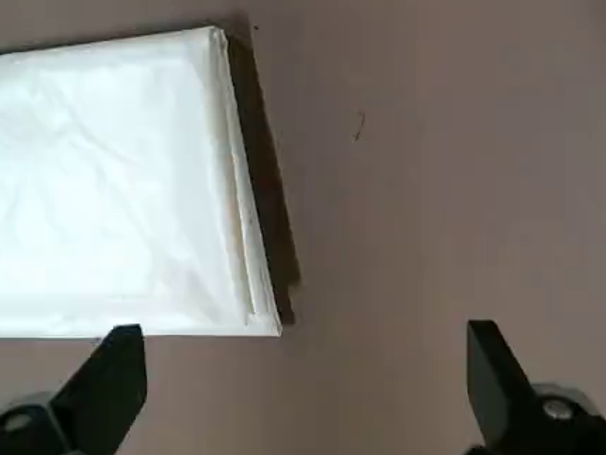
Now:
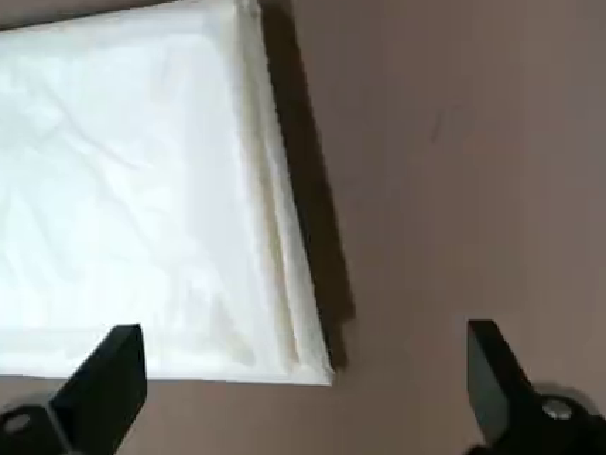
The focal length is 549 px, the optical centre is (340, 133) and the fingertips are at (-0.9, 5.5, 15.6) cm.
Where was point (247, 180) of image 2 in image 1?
[216, 179]
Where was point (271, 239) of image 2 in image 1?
[235, 225]
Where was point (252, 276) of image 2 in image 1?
[219, 252]
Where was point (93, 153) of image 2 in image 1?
[95, 150]
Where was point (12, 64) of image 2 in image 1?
[33, 77]
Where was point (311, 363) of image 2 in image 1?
[264, 320]
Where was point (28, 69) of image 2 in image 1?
[46, 82]
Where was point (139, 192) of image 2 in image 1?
[131, 183]
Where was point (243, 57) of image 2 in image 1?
[215, 79]
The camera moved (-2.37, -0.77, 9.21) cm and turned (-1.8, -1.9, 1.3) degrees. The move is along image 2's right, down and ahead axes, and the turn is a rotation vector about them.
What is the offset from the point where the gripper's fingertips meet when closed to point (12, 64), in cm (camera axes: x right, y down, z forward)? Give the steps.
In image 1: (33, 77)
Lens distortion: small
Without the rotation = (33, 77) rotated by (1.8, 1.9, -1.3) degrees = (54, 67)
Parallax in x = 54 - 12 = 42 px
Pixels from centre = 54 - 340 = -286 px
Depth = (focal length * move right - pixels from centre * move ahead) / parallax = (549 * (-2.37) - (-286) * 9.21) / 42 = (-1301.13 - (-2634.06)) / 42 = 1332.93 / 42 = 31.7 cm
Right of the camera: about -19.2 cm
Down from the camera: about -4.1 cm
From the fingertips = (right, down, depth) - fingertips = (-19.2, -4.1, 31.7) - (-0.9, 5.5, 15.6) = (-18.3, -9.6, 16.1) cm
Would closing now pinch that exact spot? no
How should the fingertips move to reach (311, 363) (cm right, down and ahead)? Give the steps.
In image 1: (264, 320)
Lens distortion: small
Without the rotation = (264, 320) rotated by (1.8, 1.9, -1.3) degrees = (287, 302)
Parallax in y = 302 - 363 = -61 px
Pixels from centre = 302 - 133 = 169 px
Depth = (focal length * move down - pixels from centre * move ahead) / parallax = (549 * (-0.77) - 169 * 9.21) / (-61) = (-422.73 - 1556.49) / (-61) = -1979.22 / (-61) = 32.4 cm
Right of the camera = (x - centre x) * depth / focal length = (311 - 340) * 32.4 / 549 = -1.7 cm
Down from the camera = (y - centre y) * depth / focal length = (363 - 133) * 32.4 / 549 = 13.6 cm
From the fingertips = (right, down, depth) - fingertips = (-1.7, 13.6, 32.4) - (-0.9, 5.5, 15.6) = (-0.8, 8.1, 16.8) cm
Would closing now pinch that exact spot? no
